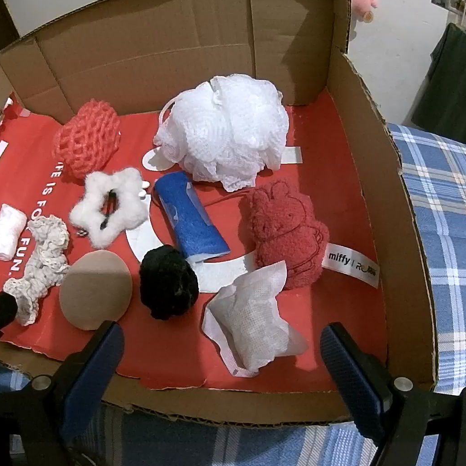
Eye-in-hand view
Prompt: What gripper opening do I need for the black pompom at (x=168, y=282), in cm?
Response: 3.3 cm

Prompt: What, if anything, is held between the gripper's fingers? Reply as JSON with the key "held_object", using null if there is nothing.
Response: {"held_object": null}

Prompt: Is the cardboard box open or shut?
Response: It is open.

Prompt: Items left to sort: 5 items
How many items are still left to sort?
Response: There are 5 items left to sort.

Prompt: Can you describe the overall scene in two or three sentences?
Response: An open cardboard box with a red bottom sits on a blue and white plaid cloth. Inside are assorted soft items, including a white mesh puff, a red plush figure, a fluffy white star-shaped clip, a black fuzzy ball and a blue rolled item. Dark gripper fingers reach in from the bottom of the view.

